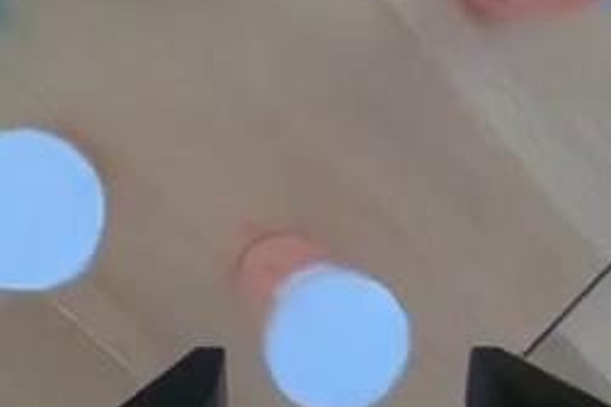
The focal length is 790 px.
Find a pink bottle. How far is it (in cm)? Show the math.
Position in the image: (335, 335)
Edges: (262, 350), (385, 288)
Apparent span = √((385 - 262)² + (350 - 288)²) = 138 px
True span ≈ 2.5 cm
Distance = focal length · true span / apparent span = 790 · 2.5 / 138 = 14.3 cm
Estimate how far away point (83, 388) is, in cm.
24.2
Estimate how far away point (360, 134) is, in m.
0.199
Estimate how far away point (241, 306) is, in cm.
20.0
